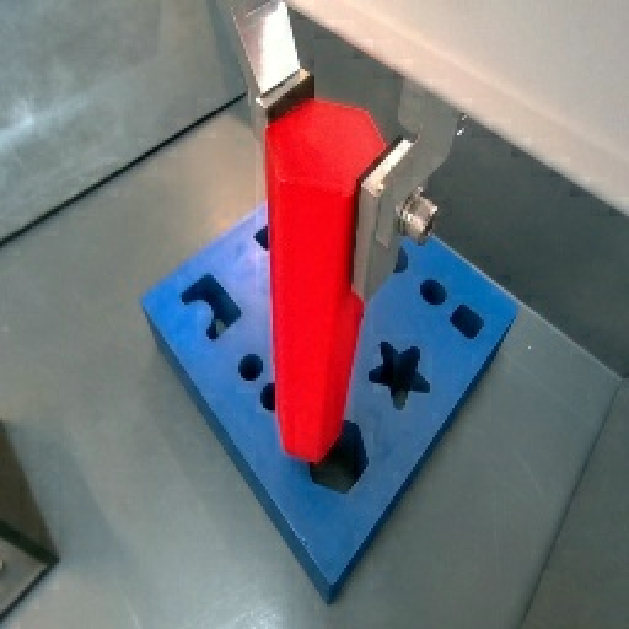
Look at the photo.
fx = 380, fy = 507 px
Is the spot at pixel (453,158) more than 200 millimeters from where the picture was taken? Yep
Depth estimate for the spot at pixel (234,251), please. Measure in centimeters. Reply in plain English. In camera coordinates, the spot at pixel (234,251) has a depth of 34.7 centimeters.
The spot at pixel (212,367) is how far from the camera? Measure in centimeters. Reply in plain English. The spot at pixel (212,367) has a depth from the camera of 28.9 centimeters.
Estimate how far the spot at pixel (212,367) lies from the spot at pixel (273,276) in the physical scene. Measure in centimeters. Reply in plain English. The spot at pixel (212,367) lies at a distance from the spot at pixel (273,276) of about 16.8 centimeters.
